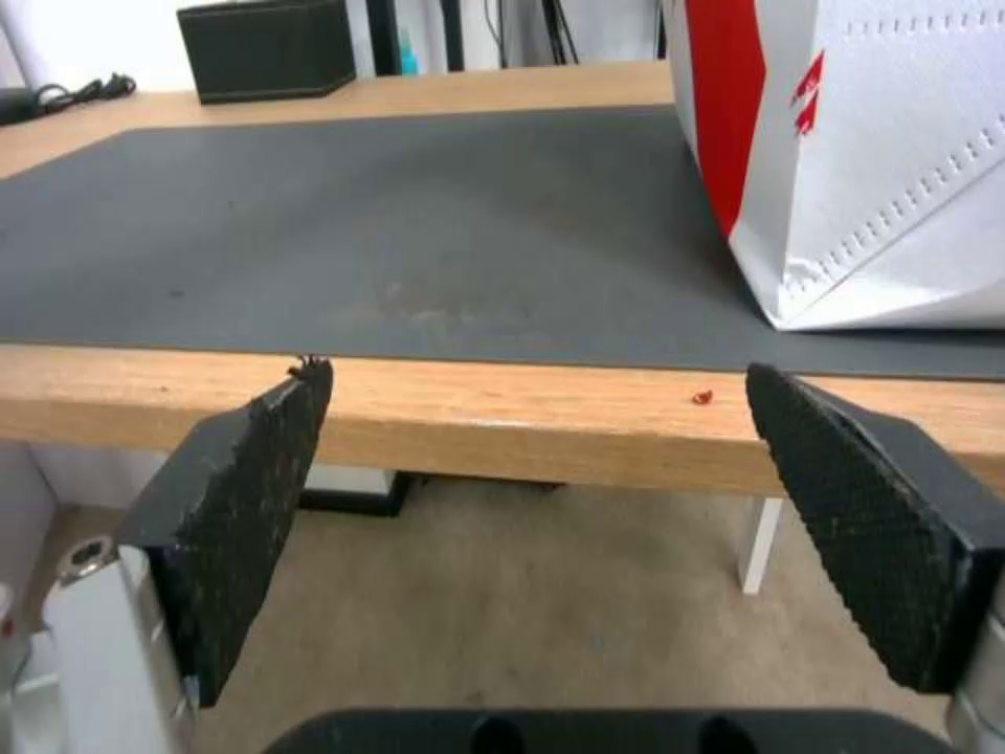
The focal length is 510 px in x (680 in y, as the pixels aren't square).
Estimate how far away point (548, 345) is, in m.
0.26
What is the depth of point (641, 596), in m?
1.09
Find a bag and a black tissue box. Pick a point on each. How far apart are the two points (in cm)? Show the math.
Bag: at (843, 122), depth ≈ 21.5 cm
Black tissue box: at (267, 48), depth ≈ 70.5 cm
Gap in the image plane ≈ 54.2 cm
Depth gap = 70.5 − 21.5 = 49.0 cm
Total distance = √(gap in the image plane² + depth gap²) = √(54.2² + 49.0²) = 73.1 cm
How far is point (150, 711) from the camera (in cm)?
6.1
